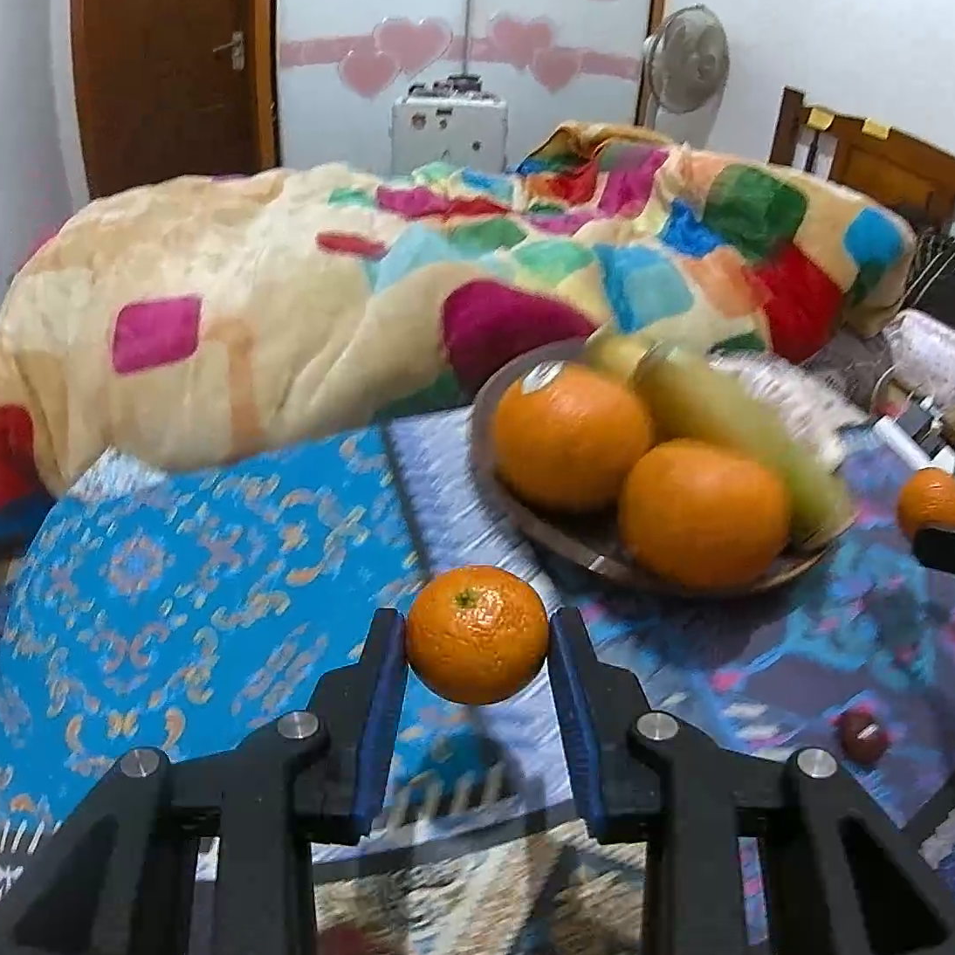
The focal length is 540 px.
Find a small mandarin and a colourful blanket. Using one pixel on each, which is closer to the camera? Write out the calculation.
Small mandarin: pixel (476, 634), depth ≈ 11.0 cm
Colourful blanket: pixel (390, 274), depth ≈ 46.5 cm
Compare the depths: 11.0 < 46.5
Closer: small mandarin
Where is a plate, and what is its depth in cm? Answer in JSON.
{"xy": [566, 537], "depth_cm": 20.6}
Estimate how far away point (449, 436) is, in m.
0.280
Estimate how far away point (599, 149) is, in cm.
88.6
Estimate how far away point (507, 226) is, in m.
0.629
